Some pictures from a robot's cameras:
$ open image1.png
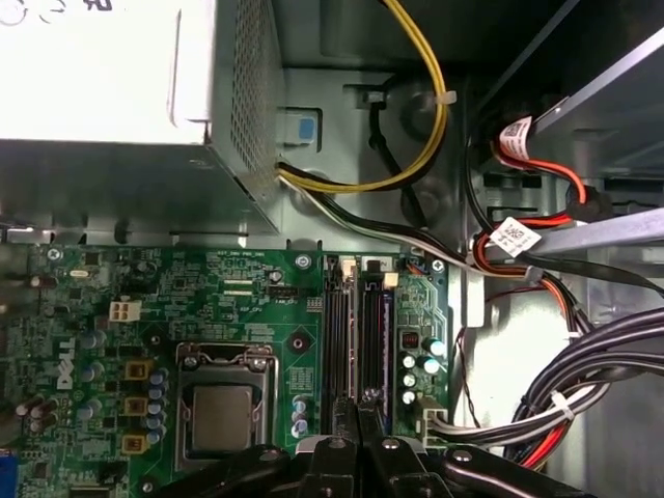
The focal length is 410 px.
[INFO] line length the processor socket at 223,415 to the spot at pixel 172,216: 0.105m
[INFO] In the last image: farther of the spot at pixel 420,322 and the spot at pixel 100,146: the spot at pixel 420,322
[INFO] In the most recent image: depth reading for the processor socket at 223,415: 0.209m
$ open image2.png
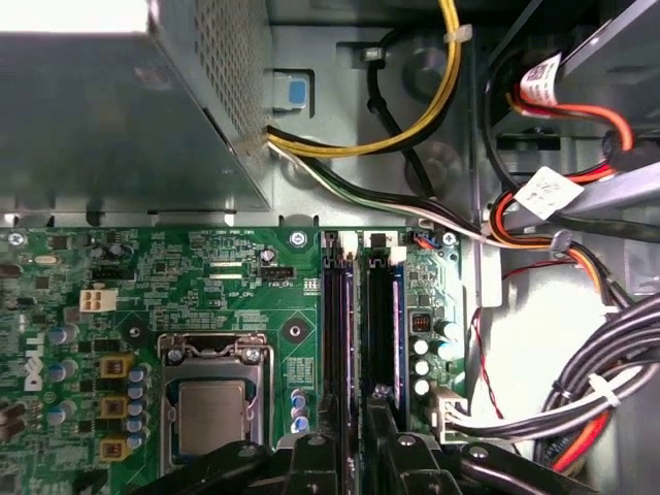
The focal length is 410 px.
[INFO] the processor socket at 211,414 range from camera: 0.184m
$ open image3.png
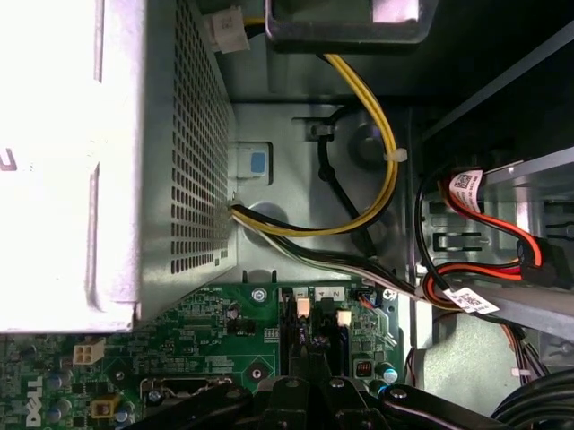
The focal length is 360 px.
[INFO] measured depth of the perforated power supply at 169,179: 0.078m
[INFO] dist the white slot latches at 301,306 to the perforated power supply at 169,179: 0.134m
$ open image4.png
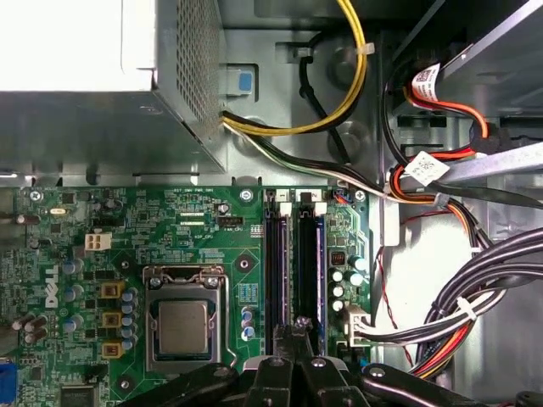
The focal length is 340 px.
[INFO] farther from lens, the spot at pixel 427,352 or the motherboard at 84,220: the motherboard at 84,220
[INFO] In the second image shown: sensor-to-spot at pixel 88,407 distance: 0.188m
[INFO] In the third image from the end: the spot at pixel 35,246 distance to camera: 0.192m
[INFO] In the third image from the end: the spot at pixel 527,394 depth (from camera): 0.208m
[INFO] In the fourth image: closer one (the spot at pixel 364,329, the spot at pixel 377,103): the spot at pixel 364,329
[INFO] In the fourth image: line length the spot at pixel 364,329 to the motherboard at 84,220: 0.182m
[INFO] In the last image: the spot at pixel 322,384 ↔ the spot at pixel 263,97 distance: 0.186m
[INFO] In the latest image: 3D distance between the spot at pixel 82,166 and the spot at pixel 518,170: 0.202m
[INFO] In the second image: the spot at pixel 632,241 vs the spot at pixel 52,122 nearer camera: the spot at pixel 52,122
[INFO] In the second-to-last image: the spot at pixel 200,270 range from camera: 0.110m
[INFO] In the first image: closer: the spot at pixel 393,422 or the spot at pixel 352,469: the spot at pixel 352,469
